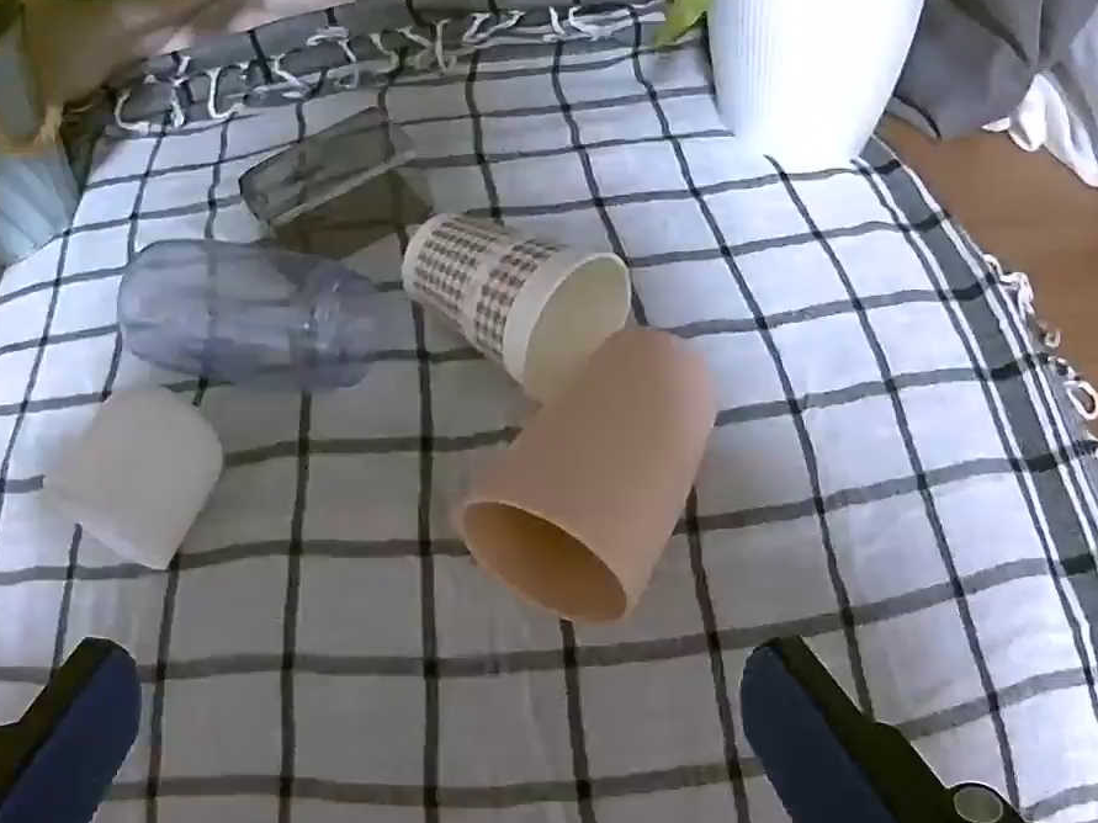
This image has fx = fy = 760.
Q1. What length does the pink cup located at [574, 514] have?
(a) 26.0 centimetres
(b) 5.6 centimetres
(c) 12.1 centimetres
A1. (c) 12.1 centimetres

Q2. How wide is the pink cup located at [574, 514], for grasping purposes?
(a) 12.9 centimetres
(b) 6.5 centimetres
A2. (b) 6.5 centimetres

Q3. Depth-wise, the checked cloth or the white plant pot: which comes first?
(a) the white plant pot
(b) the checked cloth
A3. (b) the checked cloth

